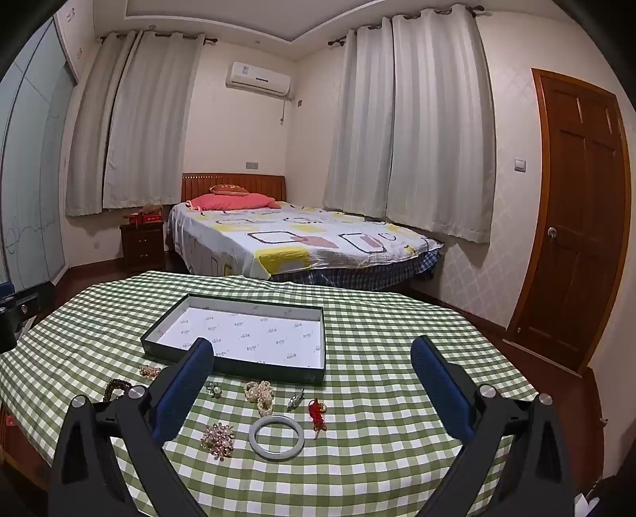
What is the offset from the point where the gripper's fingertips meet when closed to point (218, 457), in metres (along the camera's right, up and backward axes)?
(-0.106, -0.177, -0.077)

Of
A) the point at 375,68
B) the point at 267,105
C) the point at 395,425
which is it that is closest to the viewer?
the point at 395,425

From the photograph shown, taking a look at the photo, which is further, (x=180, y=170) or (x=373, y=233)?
(x=180, y=170)

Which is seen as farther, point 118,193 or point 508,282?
point 118,193

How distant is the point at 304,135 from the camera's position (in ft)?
8.665

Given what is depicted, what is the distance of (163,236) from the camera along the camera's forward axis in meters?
2.025

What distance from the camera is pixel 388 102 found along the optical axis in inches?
63.39

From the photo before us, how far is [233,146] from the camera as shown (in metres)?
2.523

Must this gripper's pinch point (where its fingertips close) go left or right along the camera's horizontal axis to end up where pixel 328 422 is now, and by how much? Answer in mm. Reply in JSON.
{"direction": "right", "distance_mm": 24}

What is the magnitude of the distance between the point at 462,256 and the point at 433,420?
1.565m

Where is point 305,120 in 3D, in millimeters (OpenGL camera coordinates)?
(-60, 1884, -2592)

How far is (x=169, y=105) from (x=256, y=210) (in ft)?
5.115

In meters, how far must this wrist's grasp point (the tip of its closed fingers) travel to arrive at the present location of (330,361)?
0.306

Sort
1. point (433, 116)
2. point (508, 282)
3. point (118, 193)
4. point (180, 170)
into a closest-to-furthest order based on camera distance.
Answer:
1. point (508, 282)
2. point (433, 116)
3. point (118, 193)
4. point (180, 170)

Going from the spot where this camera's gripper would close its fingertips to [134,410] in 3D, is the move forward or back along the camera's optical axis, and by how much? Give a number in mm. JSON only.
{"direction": "back", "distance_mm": 76}

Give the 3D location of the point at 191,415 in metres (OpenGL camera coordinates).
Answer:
(-0.158, -0.191, -0.257)

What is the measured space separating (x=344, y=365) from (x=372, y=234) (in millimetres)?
1125

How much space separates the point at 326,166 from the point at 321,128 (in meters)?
0.489

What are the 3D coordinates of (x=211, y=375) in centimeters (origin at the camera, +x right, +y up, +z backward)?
(-15.6, -16.2, -34.0)

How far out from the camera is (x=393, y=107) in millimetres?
1625

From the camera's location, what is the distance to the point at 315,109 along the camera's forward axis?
2423 mm

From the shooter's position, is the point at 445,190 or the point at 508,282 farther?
the point at 445,190

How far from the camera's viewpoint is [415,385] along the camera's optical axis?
1.144ft

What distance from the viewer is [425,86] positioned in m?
1.322

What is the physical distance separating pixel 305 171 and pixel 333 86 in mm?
1113

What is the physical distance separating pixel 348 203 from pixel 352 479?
217.4 cm

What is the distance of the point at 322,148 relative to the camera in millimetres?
2459
